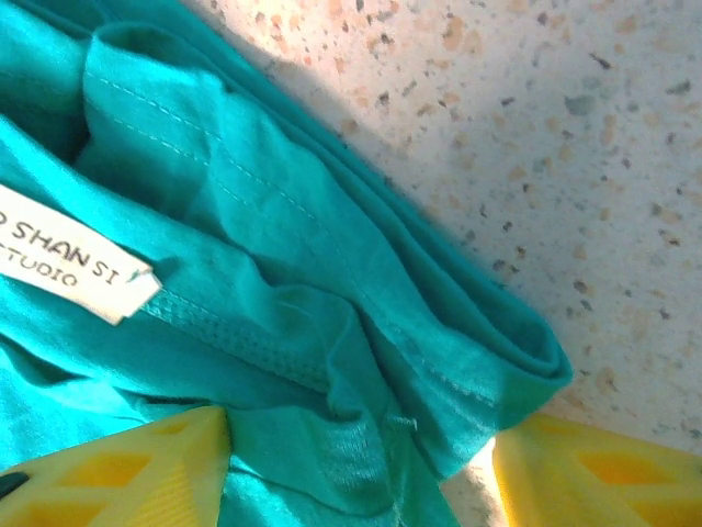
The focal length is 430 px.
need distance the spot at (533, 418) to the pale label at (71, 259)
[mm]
98 millimeters
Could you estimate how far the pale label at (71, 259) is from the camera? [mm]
88 millimeters
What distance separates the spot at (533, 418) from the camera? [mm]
81 millimeters
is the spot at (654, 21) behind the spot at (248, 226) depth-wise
no
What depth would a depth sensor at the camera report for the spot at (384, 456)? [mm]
83 millimeters
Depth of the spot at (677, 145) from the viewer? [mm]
71 millimeters
